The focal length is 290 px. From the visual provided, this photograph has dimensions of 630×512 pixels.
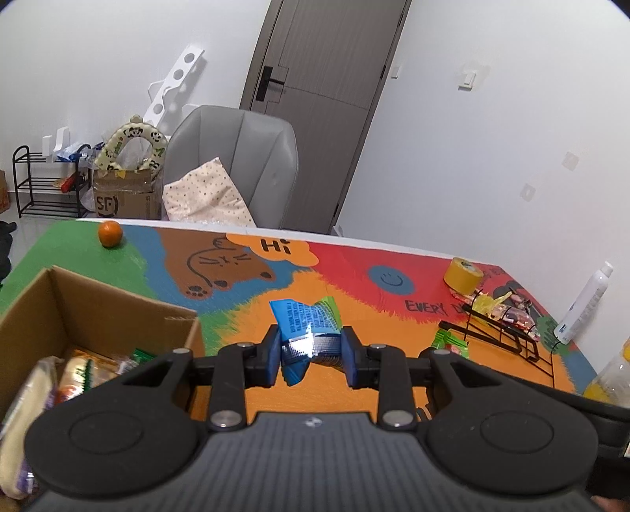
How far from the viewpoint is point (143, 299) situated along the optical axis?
0.194 metres

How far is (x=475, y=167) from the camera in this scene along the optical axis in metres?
1.000

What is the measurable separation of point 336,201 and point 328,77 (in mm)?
915

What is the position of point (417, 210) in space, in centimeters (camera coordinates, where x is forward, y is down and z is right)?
(134.9, -26.0, 51.0)

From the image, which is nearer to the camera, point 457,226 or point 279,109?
point 457,226

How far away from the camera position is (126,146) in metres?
1.259

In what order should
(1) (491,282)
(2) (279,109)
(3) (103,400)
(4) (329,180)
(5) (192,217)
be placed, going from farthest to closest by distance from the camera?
(4) (329,180) → (2) (279,109) → (5) (192,217) → (1) (491,282) → (3) (103,400)

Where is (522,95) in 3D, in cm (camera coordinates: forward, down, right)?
(73.7, -61.6, 77.0)

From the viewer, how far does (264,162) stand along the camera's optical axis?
3.214 ft

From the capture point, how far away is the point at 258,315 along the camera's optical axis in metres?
0.366

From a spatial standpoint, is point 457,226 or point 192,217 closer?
point 192,217

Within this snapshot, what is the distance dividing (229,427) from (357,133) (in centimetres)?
207.4

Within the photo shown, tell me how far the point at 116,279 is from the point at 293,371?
32.3 cm

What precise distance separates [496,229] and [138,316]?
107.2 cm

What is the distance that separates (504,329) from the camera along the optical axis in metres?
0.479

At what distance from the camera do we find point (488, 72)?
87.6 centimetres

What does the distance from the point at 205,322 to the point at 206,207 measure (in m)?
0.677

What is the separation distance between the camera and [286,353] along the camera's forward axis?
137 mm

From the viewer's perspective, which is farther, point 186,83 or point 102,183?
point 186,83

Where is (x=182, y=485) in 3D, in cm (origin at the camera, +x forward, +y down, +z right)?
(3.7, 4.0, -2.3)

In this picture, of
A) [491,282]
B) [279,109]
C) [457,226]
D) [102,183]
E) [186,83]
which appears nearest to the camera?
[491,282]

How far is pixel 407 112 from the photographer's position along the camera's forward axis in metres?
1.444

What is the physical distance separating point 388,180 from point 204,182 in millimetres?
1082
